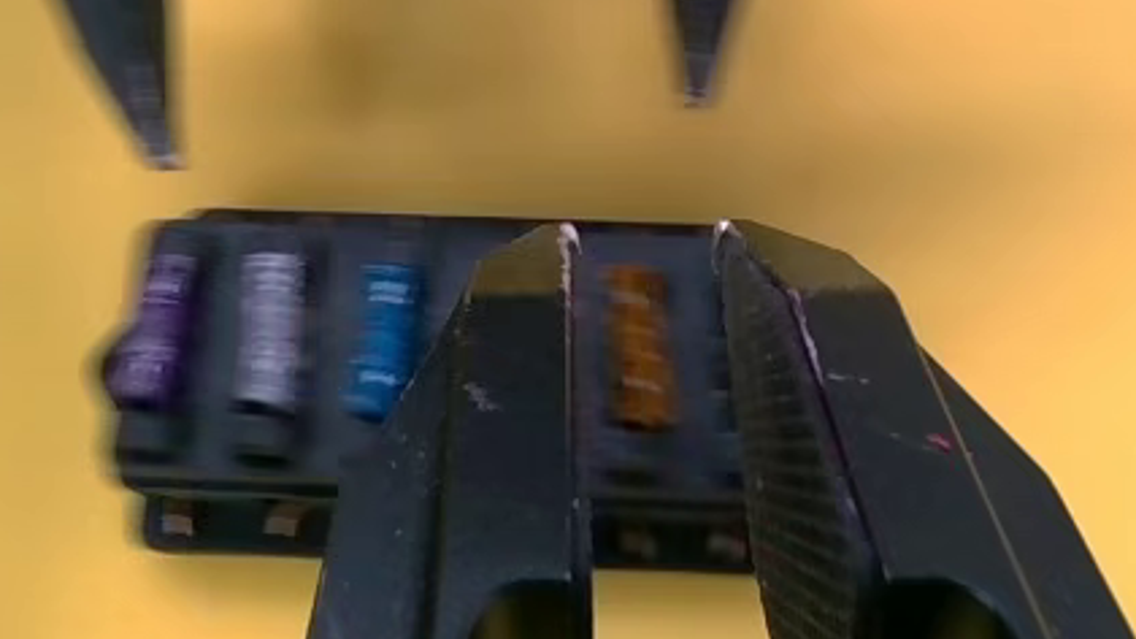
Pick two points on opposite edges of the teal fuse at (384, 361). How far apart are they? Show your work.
Real span ~ 2.2 cm
Edges: (377, 419), (396, 263)
Span in the image = sqrt((396 - 377)**2 + (419 - 263)**2) = 157 px
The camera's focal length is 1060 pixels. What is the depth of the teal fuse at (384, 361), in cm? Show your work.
Distance = focal length * real span / span in the image = 1060 * 2.2 / 157 = 14.9 cm
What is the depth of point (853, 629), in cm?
6.0
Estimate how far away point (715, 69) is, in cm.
14.3
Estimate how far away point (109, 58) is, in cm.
13.9
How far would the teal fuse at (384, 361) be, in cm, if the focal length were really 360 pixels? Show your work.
Distance = focal length * real span / span in the image = 360 * 2.2 / 157 = 5.0 cm
